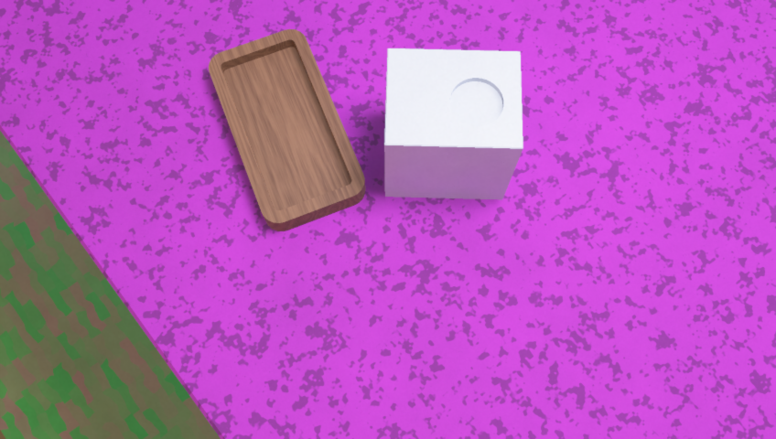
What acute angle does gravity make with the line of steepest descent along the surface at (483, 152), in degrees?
1 degree
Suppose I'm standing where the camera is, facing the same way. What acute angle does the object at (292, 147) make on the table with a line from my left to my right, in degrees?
68 degrees
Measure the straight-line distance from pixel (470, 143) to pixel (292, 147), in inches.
4.6 inches
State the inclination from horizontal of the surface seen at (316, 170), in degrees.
0 degrees
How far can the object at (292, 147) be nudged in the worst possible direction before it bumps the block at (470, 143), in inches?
0.4 inches
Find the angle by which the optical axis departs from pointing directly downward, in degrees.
18 degrees
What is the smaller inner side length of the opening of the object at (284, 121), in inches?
1.8 inches
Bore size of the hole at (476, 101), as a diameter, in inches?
1.0 inches
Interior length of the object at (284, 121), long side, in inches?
3.8 inches
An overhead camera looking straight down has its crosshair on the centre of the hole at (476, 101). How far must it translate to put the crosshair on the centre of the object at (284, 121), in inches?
4.0 inches
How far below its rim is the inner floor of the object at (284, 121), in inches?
0.3 inches
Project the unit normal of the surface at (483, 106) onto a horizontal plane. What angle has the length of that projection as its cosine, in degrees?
90 degrees
